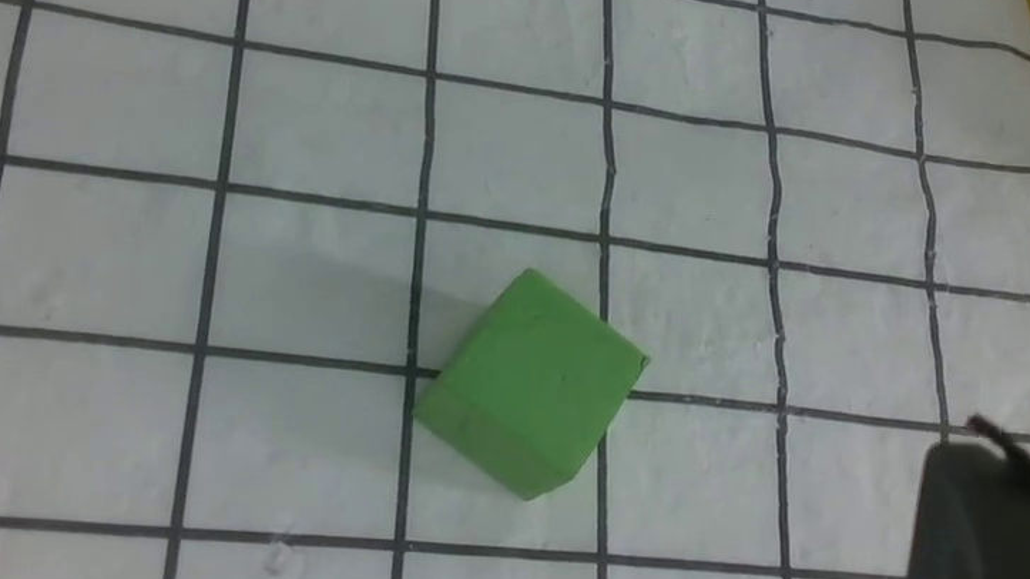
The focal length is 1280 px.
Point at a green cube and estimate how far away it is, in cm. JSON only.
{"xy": [539, 378], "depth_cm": 27.8}
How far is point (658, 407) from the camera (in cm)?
32.1
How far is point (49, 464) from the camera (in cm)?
27.5
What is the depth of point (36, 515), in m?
0.270
